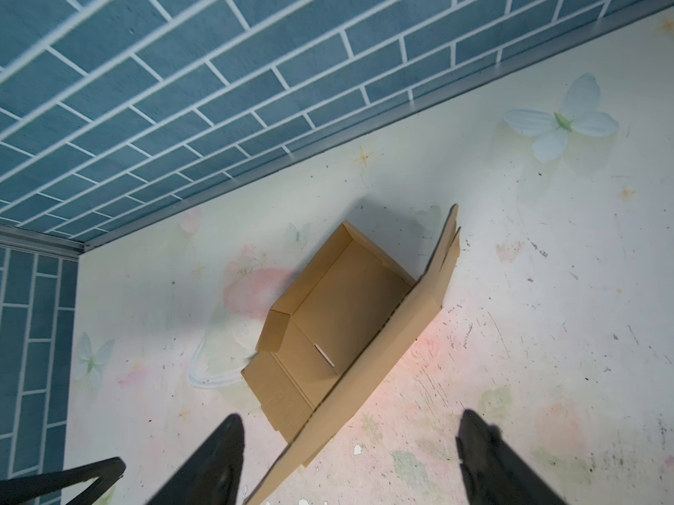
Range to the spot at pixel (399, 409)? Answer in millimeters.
342 mm

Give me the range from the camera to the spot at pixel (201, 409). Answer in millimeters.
444 mm

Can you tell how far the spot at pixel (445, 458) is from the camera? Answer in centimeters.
31.2 cm

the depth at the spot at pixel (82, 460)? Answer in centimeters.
51.1 cm

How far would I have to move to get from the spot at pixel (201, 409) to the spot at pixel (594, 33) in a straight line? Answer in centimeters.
74.3 cm

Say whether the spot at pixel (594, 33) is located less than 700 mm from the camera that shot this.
yes

